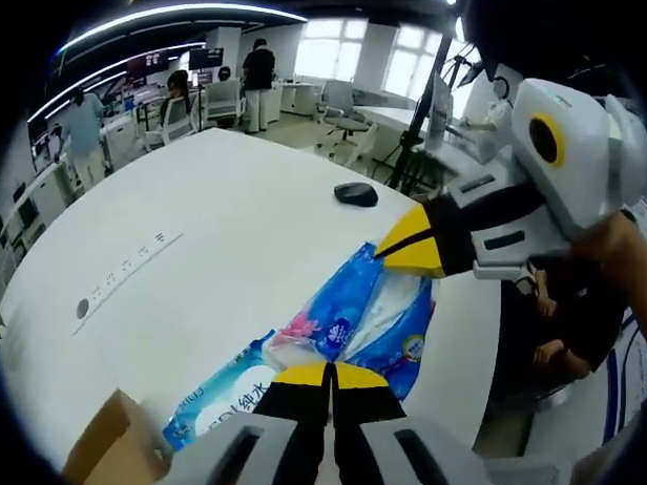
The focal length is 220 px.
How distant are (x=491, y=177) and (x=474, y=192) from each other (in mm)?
17

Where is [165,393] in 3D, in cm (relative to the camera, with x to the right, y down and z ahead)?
(-18.9, 16.9, 16.3)

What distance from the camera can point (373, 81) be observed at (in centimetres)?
322.2

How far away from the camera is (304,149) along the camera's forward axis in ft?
8.480

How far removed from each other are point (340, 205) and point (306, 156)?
0.861 feet

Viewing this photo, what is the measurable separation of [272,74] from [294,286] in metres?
3.165

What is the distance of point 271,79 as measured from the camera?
91.36 inches

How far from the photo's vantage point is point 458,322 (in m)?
0.289

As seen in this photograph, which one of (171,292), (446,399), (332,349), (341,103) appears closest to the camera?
(332,349)

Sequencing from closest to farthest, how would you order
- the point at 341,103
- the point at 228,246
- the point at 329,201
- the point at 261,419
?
the point at 261,419, the point at 228,246, the point at 329,201, the point at 341,103

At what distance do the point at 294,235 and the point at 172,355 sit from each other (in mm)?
268

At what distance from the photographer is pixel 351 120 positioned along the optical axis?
2.318 meters

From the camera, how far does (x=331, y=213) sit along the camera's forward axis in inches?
17.26

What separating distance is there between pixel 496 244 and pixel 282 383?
131 mm

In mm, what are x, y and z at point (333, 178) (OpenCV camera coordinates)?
(24, -162, 548)

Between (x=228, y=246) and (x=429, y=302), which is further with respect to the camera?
(x=228, y=246)

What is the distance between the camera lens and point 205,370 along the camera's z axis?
0.199 metres

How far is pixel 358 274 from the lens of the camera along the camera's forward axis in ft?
0.491

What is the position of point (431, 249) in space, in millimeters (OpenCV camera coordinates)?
(65, 3, 123)

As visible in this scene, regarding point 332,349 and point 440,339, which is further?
point 440,339

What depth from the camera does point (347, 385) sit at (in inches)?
2.92

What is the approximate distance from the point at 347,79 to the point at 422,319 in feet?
15.039

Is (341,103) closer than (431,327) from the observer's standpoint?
No
